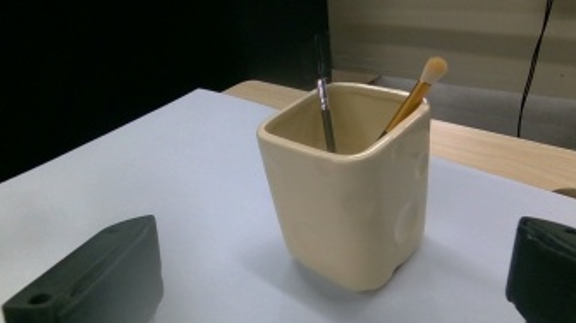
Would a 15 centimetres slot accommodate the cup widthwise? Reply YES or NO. YES.
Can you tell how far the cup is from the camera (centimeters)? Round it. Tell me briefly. I'd say 19 centimetres.
